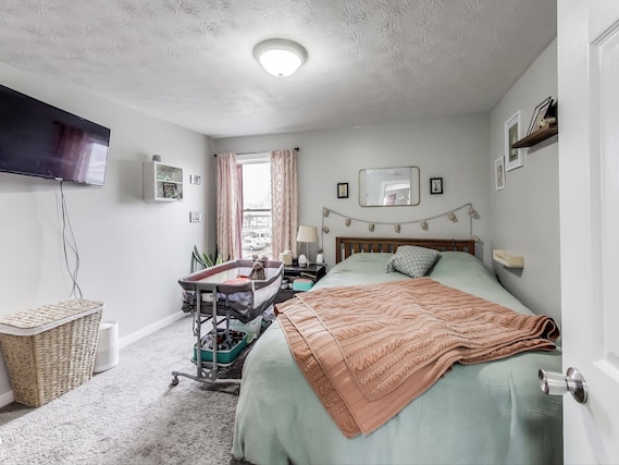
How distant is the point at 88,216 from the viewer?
2634 millimetres

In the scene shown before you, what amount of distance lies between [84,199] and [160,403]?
1.85 metres

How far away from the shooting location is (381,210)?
3.74 metres

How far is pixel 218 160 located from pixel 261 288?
259 cm

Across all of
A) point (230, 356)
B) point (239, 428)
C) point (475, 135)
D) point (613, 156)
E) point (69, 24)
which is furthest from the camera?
point (475, 135)

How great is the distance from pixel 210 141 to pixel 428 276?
343cm

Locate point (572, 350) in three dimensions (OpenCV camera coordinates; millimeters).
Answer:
(589, 264, 673)

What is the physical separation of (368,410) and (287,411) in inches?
14.1

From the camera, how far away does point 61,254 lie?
2426 millimetres

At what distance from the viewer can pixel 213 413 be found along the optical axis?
6.45 feet

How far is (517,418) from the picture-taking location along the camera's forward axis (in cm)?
111

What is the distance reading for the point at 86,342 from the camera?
2.29 m

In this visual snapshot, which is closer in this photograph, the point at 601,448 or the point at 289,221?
the point at 601,448

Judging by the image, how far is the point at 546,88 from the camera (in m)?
2.01

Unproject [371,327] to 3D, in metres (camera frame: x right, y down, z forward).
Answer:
(0.33, 0.50, 1.57)

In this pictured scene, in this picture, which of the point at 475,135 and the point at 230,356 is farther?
the point at 475,135

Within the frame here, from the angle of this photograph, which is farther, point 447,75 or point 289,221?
point 289,221

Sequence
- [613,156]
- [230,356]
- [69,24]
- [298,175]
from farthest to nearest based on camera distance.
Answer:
[298,175] → [230,356] → [69,24] → [613,156]

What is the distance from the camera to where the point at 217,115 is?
10.9ft

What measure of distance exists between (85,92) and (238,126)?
62.5 inches

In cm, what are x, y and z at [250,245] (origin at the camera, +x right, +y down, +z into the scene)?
(-89, 20, 441)

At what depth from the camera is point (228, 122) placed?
11.6 ft

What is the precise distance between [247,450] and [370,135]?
343 cm
